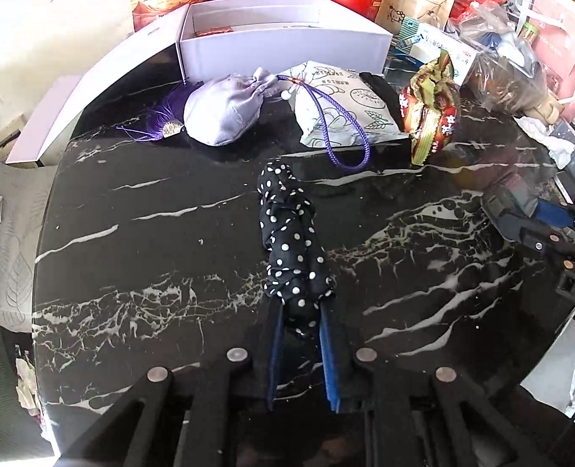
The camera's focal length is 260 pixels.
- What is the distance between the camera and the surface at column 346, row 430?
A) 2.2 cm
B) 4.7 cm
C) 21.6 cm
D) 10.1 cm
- D)
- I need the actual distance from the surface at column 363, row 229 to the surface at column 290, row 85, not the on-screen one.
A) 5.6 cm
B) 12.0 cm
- B)
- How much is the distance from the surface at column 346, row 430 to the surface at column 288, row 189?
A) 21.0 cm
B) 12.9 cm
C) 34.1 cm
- B)
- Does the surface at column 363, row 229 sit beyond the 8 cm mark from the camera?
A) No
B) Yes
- B)
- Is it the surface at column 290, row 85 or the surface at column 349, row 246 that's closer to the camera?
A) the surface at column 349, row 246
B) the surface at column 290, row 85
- A)
